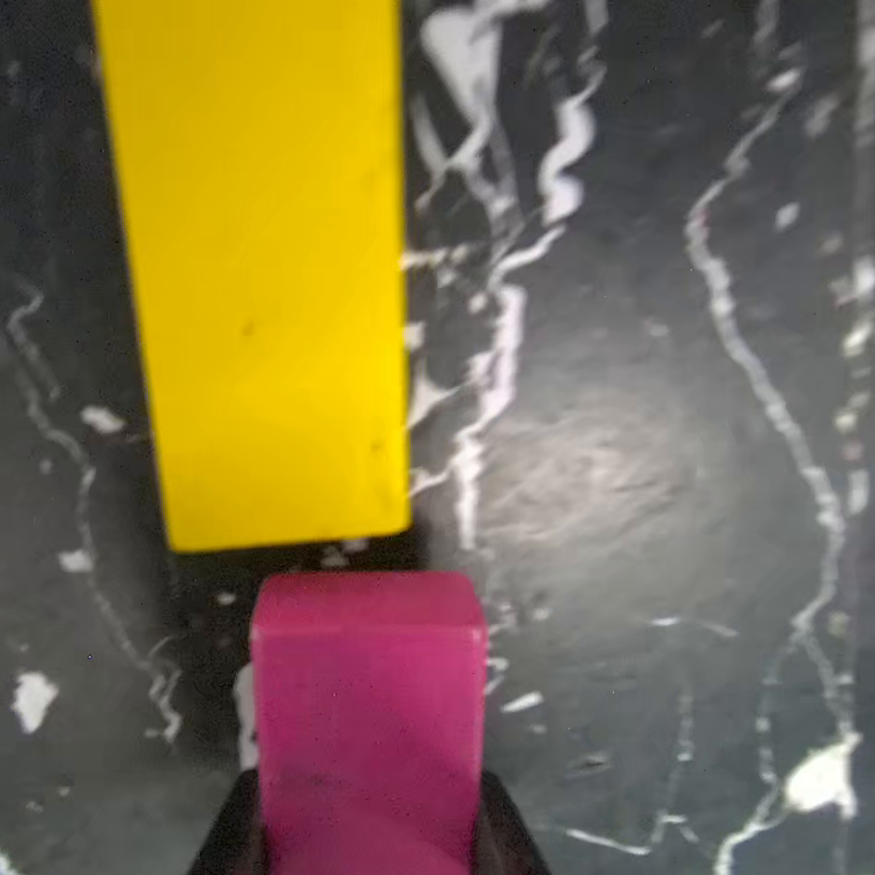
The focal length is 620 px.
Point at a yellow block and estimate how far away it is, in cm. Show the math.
Location: (248, 30)
Edges: (128, 244), (402, 233)
Size in pixels = √((402 - 128)² + (244 - 233)²) = 274 px
True size ≈ 2.9 cm
Depth = focal length · true size / size in pixels = 620 · 2.9 / 274 = 6.6 cm
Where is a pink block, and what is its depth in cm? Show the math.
Location: (366, 643)
Edges: (261, 799), (478, 796)
Size in pixels = √((478 - 261)² + (799 - 796)²) = 217 px
True size ≈ 2.8 cm
Depth = focal length · true size / size in pixels = 620 · 2.8 / 217 = 8.0 cm
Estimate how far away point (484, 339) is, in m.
0.088
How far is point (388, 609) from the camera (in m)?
0.076
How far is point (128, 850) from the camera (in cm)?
10.6
